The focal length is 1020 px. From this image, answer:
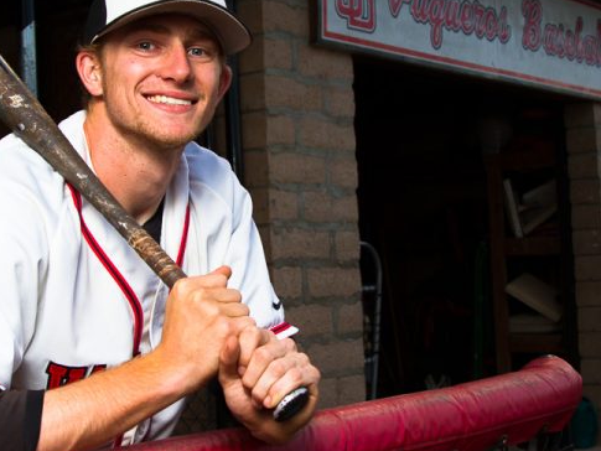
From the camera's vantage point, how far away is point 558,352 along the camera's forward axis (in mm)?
6989

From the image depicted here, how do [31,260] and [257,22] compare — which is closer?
[31,260]

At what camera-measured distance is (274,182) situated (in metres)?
4.25

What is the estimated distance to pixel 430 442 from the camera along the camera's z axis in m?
1.64

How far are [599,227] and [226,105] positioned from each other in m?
3.37

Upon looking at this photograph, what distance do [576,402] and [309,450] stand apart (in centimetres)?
86

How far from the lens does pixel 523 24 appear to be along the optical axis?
5937 mm

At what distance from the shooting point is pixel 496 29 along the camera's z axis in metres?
5.67

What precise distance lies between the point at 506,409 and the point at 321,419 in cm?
45

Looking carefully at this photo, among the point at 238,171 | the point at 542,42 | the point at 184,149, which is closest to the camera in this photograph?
the point at 184,149

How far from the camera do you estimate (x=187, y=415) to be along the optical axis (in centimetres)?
418

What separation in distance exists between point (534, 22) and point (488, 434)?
184 inches

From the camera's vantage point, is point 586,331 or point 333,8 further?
point 586,331

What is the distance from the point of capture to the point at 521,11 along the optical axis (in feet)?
19.4

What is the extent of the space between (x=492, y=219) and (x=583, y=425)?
147cm

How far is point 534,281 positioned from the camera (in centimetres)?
726

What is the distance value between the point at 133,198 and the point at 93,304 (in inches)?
9.7

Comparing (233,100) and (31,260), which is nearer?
(31,260)

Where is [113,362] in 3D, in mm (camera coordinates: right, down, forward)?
(-328, 240, 1786)

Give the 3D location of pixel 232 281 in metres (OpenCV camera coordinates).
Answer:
(-0.14, 0.11, 2.06)

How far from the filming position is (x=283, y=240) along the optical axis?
4271mm

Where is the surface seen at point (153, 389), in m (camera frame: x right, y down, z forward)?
(-0.20, 0.23, 1.42)

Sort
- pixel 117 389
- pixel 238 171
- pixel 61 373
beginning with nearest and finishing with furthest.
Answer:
pixel 117 389
pixel 61 373
pixel 238 171
